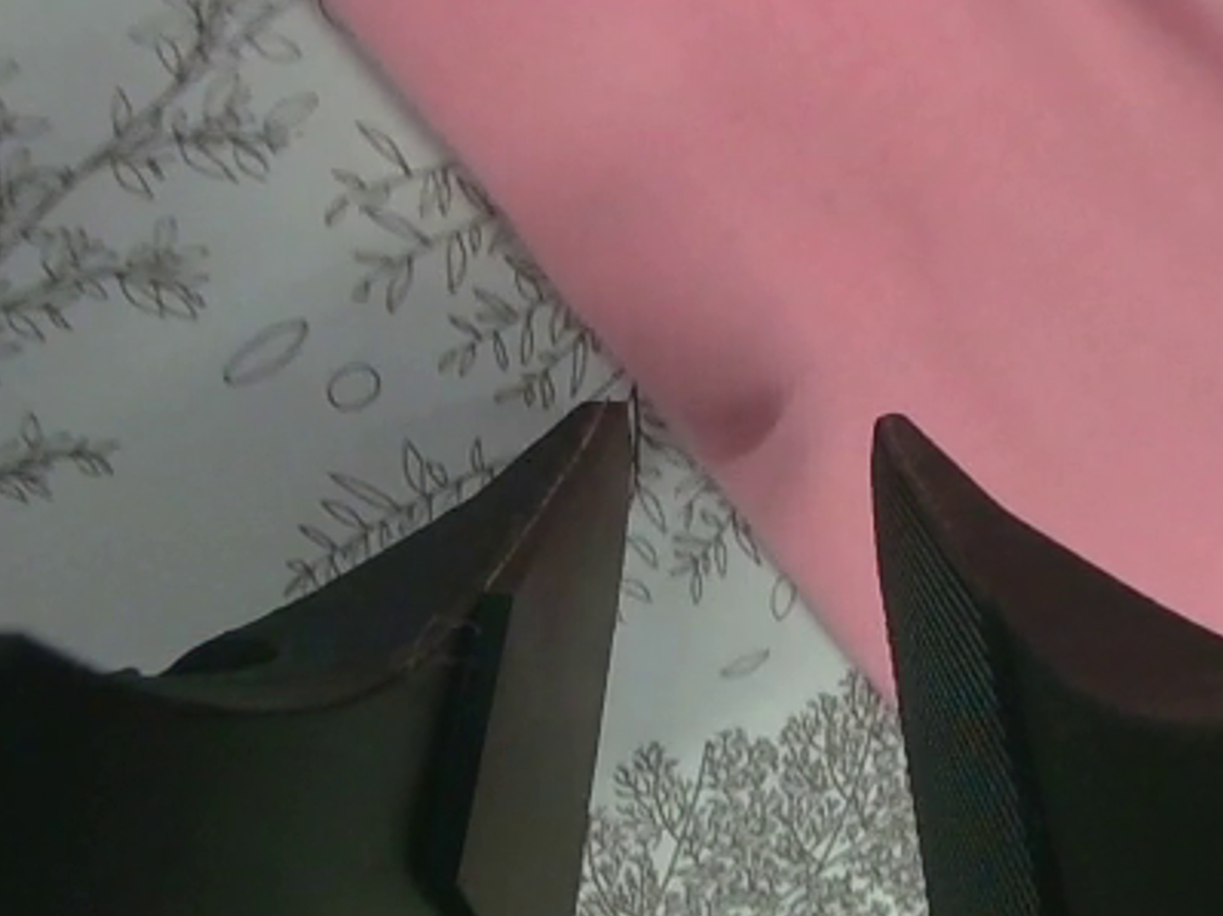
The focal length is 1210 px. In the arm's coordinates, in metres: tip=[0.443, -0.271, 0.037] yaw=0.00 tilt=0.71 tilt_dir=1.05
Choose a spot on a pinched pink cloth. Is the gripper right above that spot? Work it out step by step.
Pinched pink cloth: at (1114, 10)
Going straight down, the gripper lands at: (693, 389)
Offset right in the image ≈ 0.061 m
Offset up in the image ≈ 0.050 m
Image right, in the arm's axes = (cos(yaw), sin(yaw)) = (cos(0.00), sin(0.00)) = (1.000, 0.000)
Image up, in the arm's axes = (-sin(yaw), cos(yaw)) = (0.000, 1.000)
Move = offset right × image right + offset up × image up = 0.061 × (1.000, 0.000) + 0.050 × (0.000, 1.000) = (0.061, 0.050) m
Goal = tip + move = (0.443, -0.271) + (0.061, 0.050) = (0.504, -0.221) m
Distance to move = √(0.061² + 0.050²) = 0.079 m
Lined up (within 0.02 m)? 0.079 ≥ 0.02, so no
